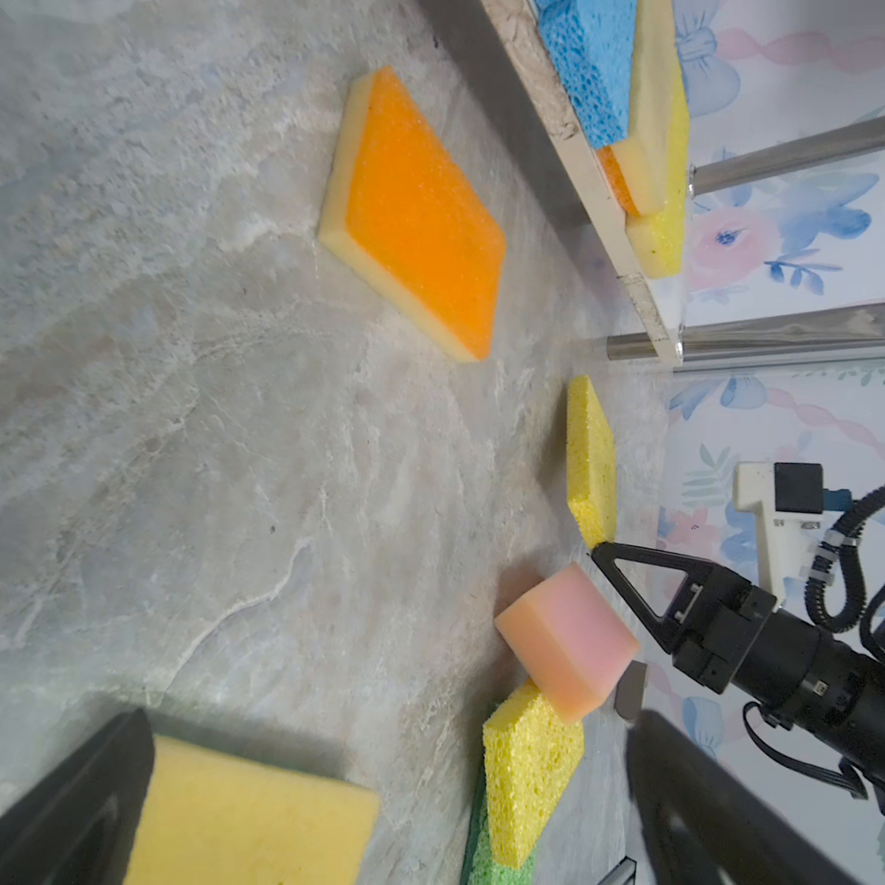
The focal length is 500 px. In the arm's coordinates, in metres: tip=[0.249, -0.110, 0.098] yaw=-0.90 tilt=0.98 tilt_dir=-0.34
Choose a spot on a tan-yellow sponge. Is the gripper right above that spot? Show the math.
Tan-yellow sponge: at (250, 812)
Where the gripper would land: (150, 635)
Offset right in the image ≈ 0.020 m
Offset up in the image ≈ -0.053 m
Image right, in the arm's axes = (cos(yaw), sin(yaw)) = (cos(-0.90), sin(-0.90)) = (0.622, -0.783)
Image up, in the arm's axes = (-sin(yaw), cos(yaw)) = (0.783, 0.622)
Move = offset right × image right + offset up × image up = 0.020 × (0.622, -0.783) + (-0.053) × (0.783, 0.622) = (-0.029, -0.049) m
Goal = tip + move = (0.249, -0.110) + (-0.029, -0.049) = (0.220, -0.159) m
Length of the move = √((-0.029)² + (-0.049)²) = 0.057 m
Lined up (within 0.02 m)? 0.057 ≥ 0.02, so no
